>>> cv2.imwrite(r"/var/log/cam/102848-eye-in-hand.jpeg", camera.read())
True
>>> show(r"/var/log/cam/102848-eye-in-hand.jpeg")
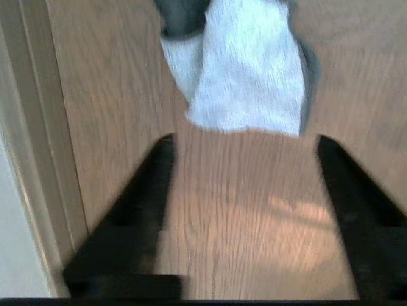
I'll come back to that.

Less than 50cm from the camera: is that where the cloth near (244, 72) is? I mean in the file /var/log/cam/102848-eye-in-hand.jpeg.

yep

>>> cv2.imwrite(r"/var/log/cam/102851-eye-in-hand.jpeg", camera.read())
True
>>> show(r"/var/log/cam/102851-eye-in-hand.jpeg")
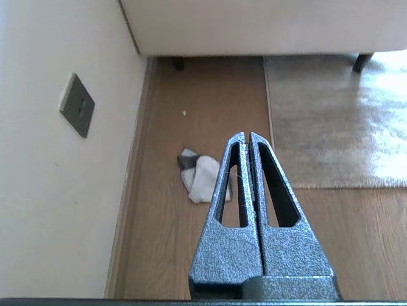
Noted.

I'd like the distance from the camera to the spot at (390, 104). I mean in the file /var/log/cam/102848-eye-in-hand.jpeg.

It's 25.2cm away.

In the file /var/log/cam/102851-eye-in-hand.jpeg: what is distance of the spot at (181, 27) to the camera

About 76.9cm from the camera.

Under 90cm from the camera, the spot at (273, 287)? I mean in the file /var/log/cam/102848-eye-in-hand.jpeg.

yep

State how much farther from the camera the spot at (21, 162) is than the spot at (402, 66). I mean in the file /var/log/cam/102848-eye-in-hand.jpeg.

I'd say 5.0cm.

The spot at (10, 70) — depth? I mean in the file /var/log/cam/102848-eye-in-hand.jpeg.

It's about 25.8cm away.

